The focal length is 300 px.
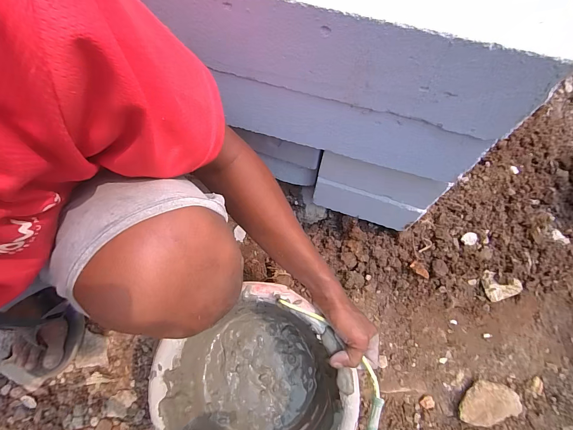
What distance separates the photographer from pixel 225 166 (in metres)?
0.34

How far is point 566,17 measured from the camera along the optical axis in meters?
0.28

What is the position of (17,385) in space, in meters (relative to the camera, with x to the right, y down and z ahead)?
(-0.520, 0.330, 0.577)

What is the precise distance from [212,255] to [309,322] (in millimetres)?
279

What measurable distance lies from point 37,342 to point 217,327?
36.1cm

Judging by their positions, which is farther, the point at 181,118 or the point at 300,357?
the point at 300,357

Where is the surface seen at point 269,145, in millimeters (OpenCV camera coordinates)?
(-30, -120, 514)

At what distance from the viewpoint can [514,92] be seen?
10.43 inches

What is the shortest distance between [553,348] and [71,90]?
2.903 feet

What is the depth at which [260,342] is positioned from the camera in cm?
54.6

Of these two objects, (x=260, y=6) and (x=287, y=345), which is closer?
(x=260, y=6)

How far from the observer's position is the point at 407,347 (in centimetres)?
60.6

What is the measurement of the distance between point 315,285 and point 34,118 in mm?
355

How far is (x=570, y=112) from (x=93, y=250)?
120.6 centimetres

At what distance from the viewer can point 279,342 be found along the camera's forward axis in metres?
0.55

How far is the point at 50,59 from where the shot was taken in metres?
0.12

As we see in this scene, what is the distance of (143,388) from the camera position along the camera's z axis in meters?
0.61

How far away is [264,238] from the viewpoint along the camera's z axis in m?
0.40

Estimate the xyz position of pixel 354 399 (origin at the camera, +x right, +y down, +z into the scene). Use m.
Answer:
(0.093, 0.253, 0.409)

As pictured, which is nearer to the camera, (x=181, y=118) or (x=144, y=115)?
(x=144, y=115)

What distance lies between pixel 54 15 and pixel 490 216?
742 mm

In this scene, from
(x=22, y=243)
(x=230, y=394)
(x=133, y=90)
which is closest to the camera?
(x=133, y=90)

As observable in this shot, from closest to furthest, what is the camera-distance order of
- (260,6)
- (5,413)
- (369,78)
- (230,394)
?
(260,6) < (369,78) < (230,394) < (5,413)
